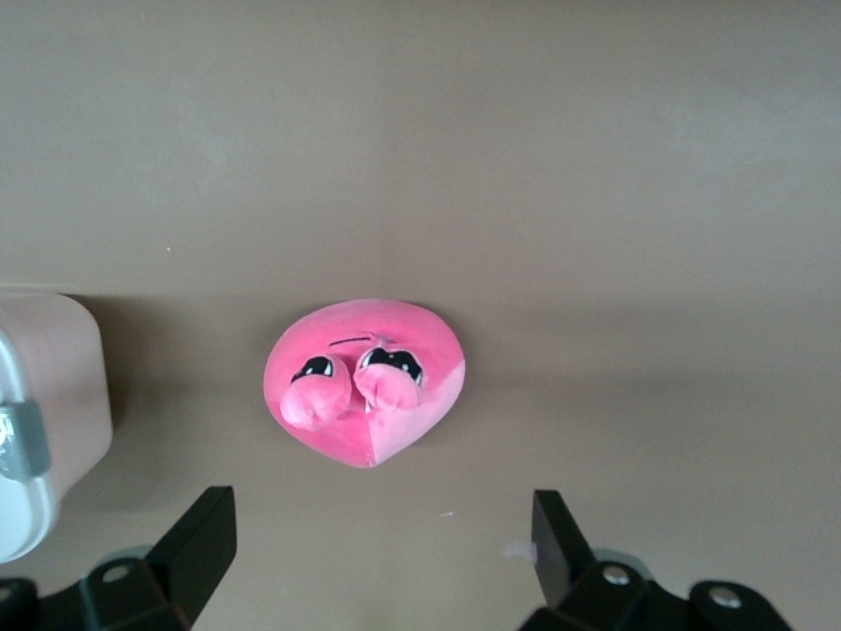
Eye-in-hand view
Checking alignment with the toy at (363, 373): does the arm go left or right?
Pretty sure it's left.
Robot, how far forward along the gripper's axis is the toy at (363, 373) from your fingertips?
Still 20.8 cm.
